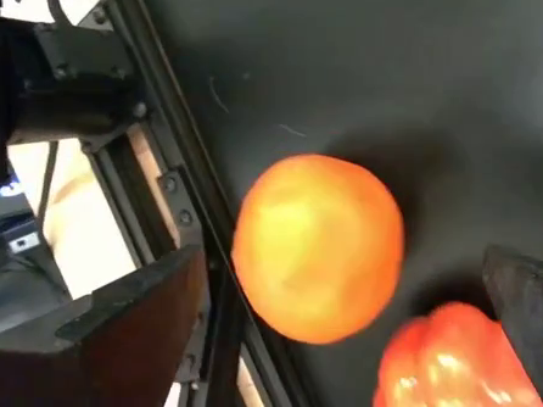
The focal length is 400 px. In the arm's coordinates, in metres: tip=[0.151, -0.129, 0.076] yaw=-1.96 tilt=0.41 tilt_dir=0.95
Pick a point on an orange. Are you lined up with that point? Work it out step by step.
Orange: at (319, 261)
Going straight down, the gripper lands at: (380, 218)
Offset right in the image ~ -0.017 m
Offset up in the image ~ -0.014 m
Image right, in the arm's axes = (cos(yaw), sin(yaw)) = (cos(-1.96), sin(-1.96)) = (-0.379, -0.925)
Image up, in the arm's axes = (-sin(yaw), cos(yaw)) = (0.925, -0.379)
Move = offset right * image right + offset up * image up = -0.017 * (-0.379, -0.925) + (-0.014) * (0.925, -0.379) = (-0.007, 0.021) m
Goal = tip + move = (0.151, -0.129) + (-0.007, 0.021) = (0.144, -0.108) m
Length of the move = sqrt((-0.007)**2 + 0.021**2) = 0.022 m
Lined up (within 0.02 m)? 0.022 >= 0.02, so no
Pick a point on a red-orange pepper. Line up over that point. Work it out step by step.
Red-orange pepper: at (446, 358)
Going straight down, the gripper lands at: (380, 218)
Offset right in the image ~ 0.028 m
Offset up in the image ~ -0.047 m
Image right, in the arm's axes = (cos(yaw), sin(yaw)) = (cos(-1.96), sin(-1.96)) = (-0.379, -0.925)
Image up, in the arm's axes = (-sin(yaw), cos(yaw)) = (0.925, -0.379)
Move = offset right * image right + offset up * image up = 0.028 * (-0.379, -0.925) + (-0.047) * (0.925, -0.379) = (-0.054, -0.008) m
Goal = tip + move = (0.151, -0.129) + (-0.054, -0.008) = (0.097, -0.137) m
Length of the move = sqrt((-0.054)**2 + (-0.008)**2) = 0.055 m
Lined up before moving (within 0.02 m)? 0.055 >= 0.02, so no
